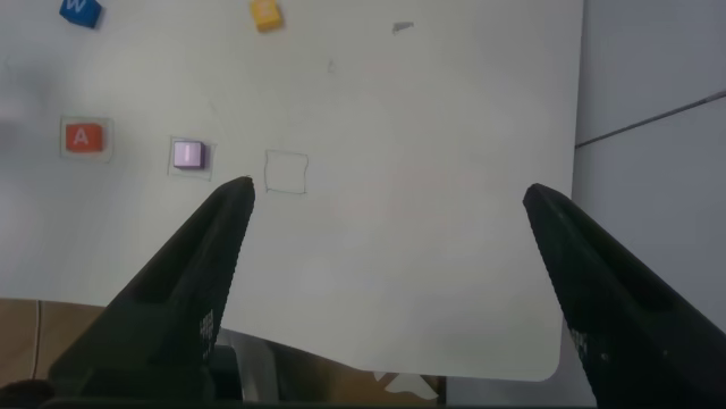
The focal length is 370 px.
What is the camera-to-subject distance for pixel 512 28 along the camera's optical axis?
1.570 ft

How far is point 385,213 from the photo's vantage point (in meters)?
0.45

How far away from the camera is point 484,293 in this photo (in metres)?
0.45

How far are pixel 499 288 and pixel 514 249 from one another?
0.169ft

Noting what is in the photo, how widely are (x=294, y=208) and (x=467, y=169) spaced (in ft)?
0.72

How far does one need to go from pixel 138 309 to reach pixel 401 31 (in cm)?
46.4

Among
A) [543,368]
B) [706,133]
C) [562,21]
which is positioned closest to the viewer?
[706,133]

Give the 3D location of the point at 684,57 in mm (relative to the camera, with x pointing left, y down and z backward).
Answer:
(-315, -147, -354)

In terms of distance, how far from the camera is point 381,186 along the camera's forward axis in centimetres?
44.9

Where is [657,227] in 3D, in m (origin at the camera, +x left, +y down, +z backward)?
(-0.306, 0.020, -0.375)

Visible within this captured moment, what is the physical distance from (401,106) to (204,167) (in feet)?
0.81

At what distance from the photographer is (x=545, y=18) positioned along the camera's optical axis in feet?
1.59

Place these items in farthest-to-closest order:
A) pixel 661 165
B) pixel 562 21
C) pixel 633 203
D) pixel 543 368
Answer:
pixel 562 21 > pixel 543 368 > pixel 633 203 > pixel 661 165

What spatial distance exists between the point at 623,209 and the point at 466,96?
22.6 centimetres

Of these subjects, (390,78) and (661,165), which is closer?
(661,165)

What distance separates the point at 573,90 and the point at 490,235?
0.22 metres

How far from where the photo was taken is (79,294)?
1.328 feet

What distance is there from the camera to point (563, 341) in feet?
1.55

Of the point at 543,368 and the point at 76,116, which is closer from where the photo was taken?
the point at 76,116

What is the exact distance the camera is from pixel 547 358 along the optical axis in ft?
1.49

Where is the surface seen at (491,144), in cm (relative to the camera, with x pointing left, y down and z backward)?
(-16.6, -8.1, -46.6)

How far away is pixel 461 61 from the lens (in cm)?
46.9
